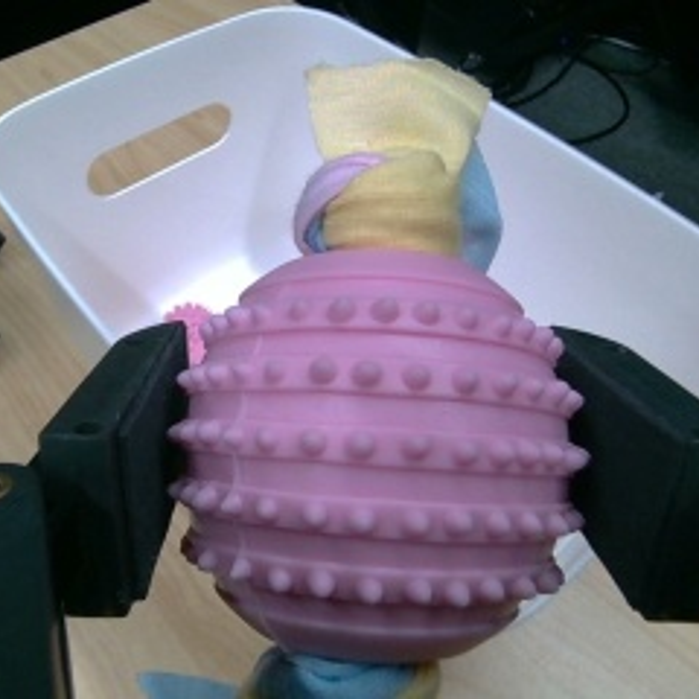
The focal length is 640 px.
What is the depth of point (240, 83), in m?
0.32
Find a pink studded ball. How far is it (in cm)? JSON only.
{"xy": [371, 429], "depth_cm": 6.7}
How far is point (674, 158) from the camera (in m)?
1.49
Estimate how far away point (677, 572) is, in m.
0.07
